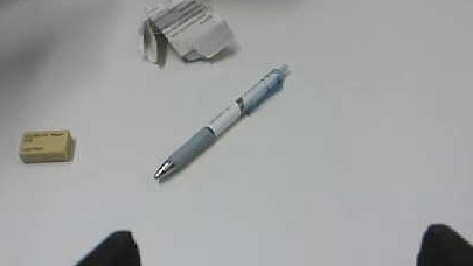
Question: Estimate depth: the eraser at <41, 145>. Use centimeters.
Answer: It's 40.3 cm away.

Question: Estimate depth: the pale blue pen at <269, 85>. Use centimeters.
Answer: It's 44.8 cm away.

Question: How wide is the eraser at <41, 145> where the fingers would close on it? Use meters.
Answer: I'd put it at 0.021 m.

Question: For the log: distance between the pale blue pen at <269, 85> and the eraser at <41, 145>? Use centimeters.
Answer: Just about 17.1 cm.

